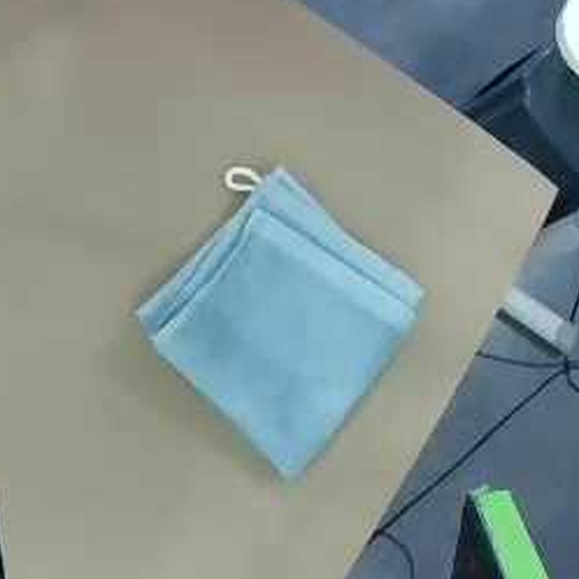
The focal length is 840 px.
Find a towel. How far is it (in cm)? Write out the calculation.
Location: (282, 317)
Edge pixels: (207, 241), (365, 393)
Size in pixels = sqrt((365 - 207)^2 + (393 - 241)^2) = 219 px
Real size: about 17.3 cm
Depth = focal length * real size / size in pixels = 840 * 17.3 / 219 = 66.4 cm
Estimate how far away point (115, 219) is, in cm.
67.7
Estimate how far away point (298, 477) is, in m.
0.66
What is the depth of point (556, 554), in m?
1.59
